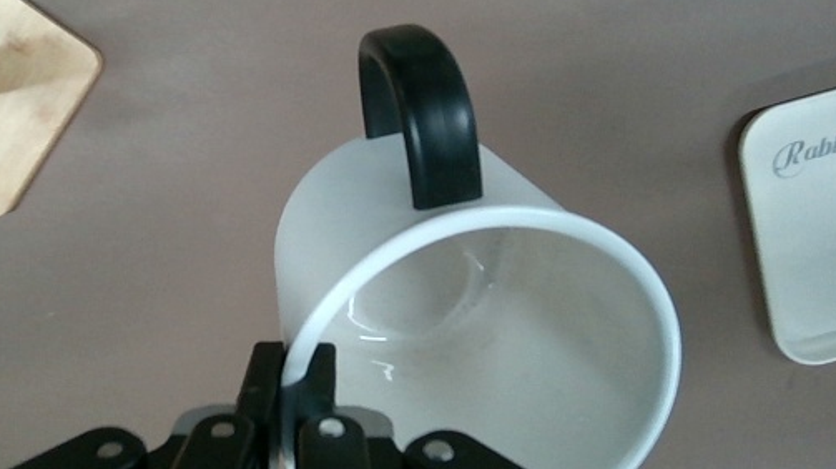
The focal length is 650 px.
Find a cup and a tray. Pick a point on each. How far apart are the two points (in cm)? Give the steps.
Cup: at (511, 301), depth ≈ 21.3 cm
Tray: at (810, 235), depth ≈ 51.8 cm
Offset in the image plane ≈ 32.9 cm
Depth offset = 51.8 − 21.3 = 30.5 cm
Total distance = √(offset in the image plane² + depth offset²) = √(32.9² + 30.5²) = 44.9 cm
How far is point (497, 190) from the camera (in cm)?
14.5
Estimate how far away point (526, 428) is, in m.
0.19
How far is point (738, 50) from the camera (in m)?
0.50
